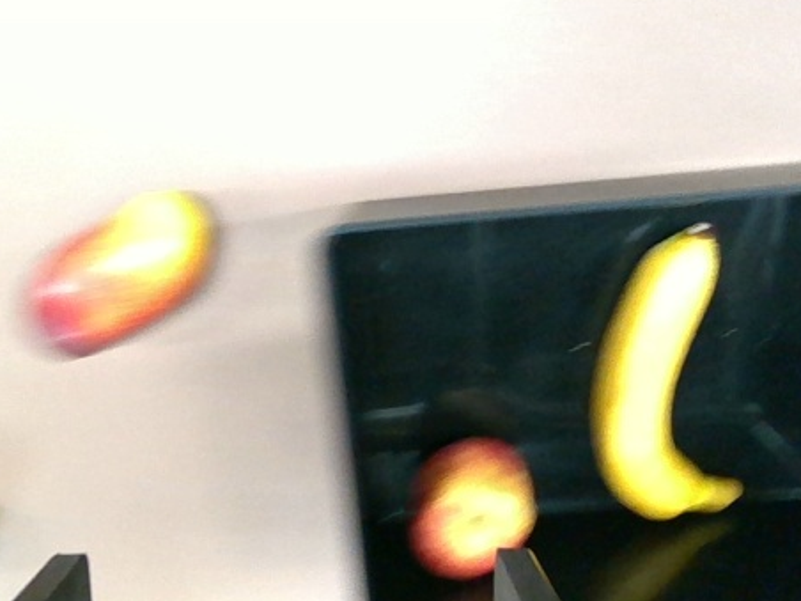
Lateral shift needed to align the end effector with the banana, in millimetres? Right: 199 millimetres
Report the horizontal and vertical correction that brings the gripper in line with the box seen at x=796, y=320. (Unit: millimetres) Right: 284 millimetres; up: 33 millimetres
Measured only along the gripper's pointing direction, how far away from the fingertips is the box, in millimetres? Approximately 249 millimetres
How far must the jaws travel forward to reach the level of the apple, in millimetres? Approximately 230 millimetres
